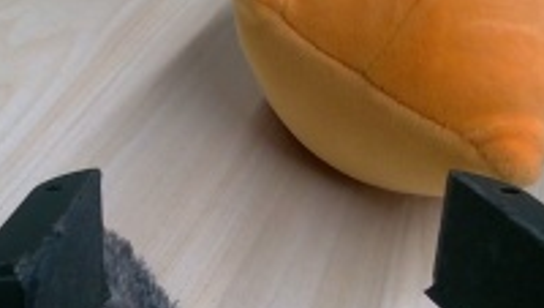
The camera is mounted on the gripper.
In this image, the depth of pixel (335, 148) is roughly 8 inches.
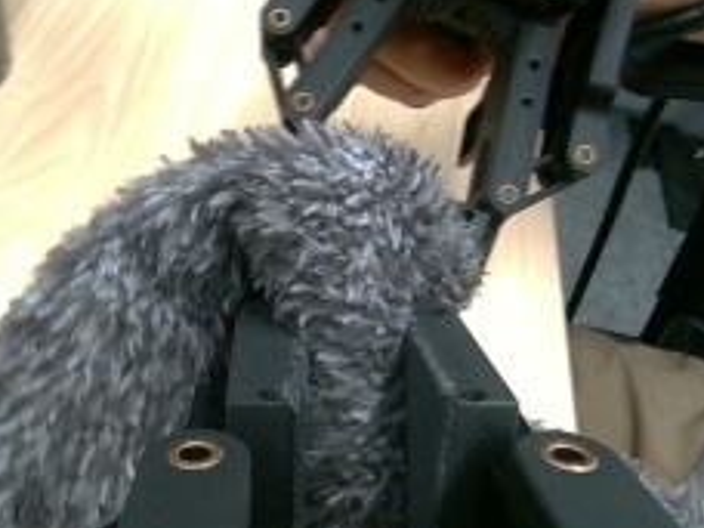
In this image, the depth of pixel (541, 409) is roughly 11 inches.
